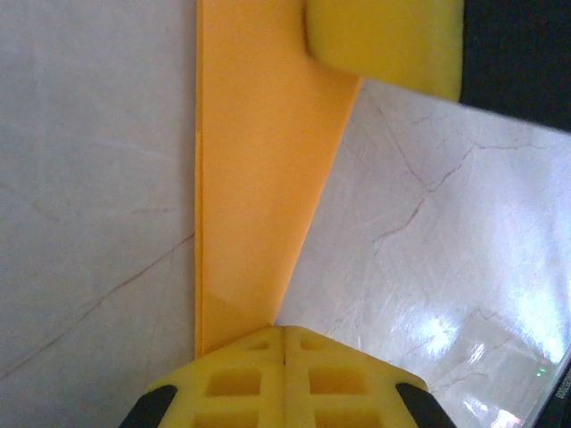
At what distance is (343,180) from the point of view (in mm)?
98

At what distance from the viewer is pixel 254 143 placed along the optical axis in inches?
3.02

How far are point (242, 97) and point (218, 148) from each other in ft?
0.039

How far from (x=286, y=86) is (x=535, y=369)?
313 millimetres

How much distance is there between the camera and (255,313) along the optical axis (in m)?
0.087

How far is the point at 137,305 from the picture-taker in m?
0.069

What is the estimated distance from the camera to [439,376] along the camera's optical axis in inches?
6.43

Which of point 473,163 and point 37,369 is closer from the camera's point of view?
point 37,369

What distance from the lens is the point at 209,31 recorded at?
66 millimetres

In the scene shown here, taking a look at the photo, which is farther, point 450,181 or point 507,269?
point 507,269

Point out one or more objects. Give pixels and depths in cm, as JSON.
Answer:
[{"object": "long tapering strip", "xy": [254, 178], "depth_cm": 7.9}]

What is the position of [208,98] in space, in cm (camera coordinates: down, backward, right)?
(-2.3, -6.9, -1.4)

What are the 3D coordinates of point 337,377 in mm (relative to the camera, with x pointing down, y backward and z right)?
(33, -71, 12)

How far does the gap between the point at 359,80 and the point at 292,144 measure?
0.092 ft

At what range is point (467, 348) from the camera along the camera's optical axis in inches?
7.00

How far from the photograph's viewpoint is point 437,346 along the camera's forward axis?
0.511ft

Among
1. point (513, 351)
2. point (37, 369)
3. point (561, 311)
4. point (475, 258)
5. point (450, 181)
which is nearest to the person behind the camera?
point (37, 369)

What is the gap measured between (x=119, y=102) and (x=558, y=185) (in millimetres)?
258
